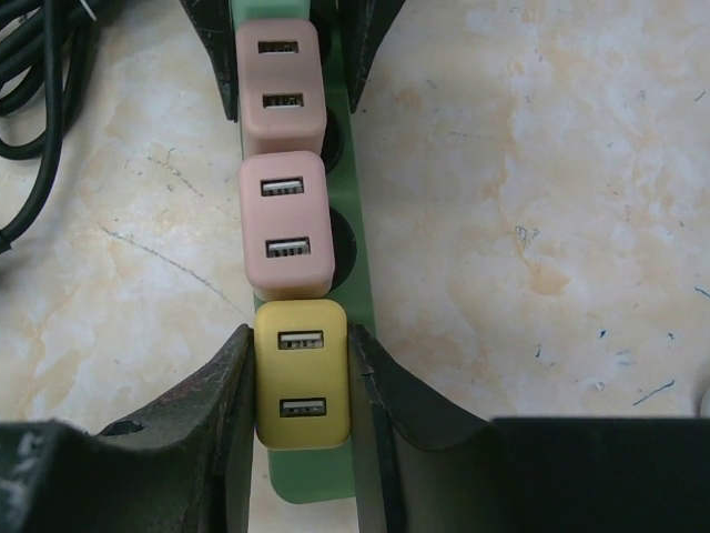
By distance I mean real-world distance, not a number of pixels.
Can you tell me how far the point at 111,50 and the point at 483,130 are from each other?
0.186m

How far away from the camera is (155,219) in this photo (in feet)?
0.728

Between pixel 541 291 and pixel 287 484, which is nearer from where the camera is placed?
pixel 287 484

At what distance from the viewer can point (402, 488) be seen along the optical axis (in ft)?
0.198

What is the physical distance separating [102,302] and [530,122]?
8.90 inches

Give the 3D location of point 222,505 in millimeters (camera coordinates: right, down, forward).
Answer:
(-22, 39, 76)

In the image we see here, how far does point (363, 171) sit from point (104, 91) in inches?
5.14

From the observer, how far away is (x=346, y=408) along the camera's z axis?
0.128m

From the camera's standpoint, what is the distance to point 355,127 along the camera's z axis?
0.235 meters

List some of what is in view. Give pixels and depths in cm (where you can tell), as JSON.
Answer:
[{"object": "table", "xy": [571, 223], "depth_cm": 24.5}, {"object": "yellow plug", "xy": [300, 372], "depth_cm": 12.7}, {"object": "green power strip", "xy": [350, 178], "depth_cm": 19.0}, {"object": "black cable", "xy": [17, 89]}]

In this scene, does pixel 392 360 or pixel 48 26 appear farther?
pixel 48 26

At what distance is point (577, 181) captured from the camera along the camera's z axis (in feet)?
0.809

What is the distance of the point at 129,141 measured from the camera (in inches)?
8.75

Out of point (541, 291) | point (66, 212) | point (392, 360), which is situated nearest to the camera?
point (392, 360)

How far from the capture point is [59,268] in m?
0.215

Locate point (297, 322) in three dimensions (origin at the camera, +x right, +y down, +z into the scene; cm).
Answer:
(-1.6, 1.5, 12.9)

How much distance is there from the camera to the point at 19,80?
0.700 ft

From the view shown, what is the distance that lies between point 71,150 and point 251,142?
0.414ft
